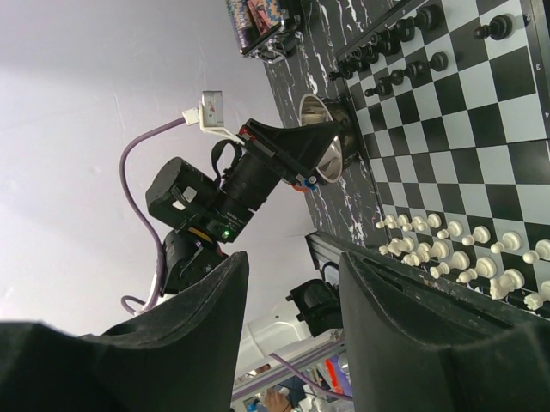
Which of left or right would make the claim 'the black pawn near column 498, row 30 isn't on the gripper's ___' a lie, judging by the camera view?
right
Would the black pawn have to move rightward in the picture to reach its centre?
no
